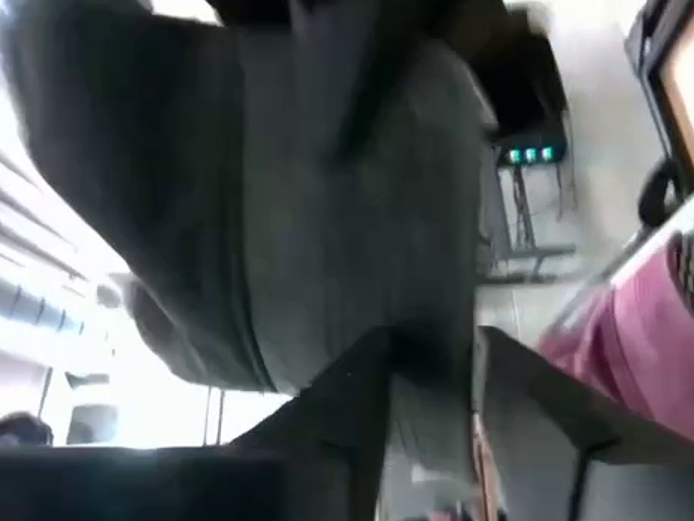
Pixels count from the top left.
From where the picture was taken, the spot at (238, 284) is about 13.5 cm away.
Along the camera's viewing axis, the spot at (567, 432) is 6.2 cm out.
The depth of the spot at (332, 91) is 10.6 cm.
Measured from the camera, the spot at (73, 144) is 13.3 cm away.
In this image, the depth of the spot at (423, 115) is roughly 10.0 cm.
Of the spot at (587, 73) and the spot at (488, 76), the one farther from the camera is the spot at (587, 73).
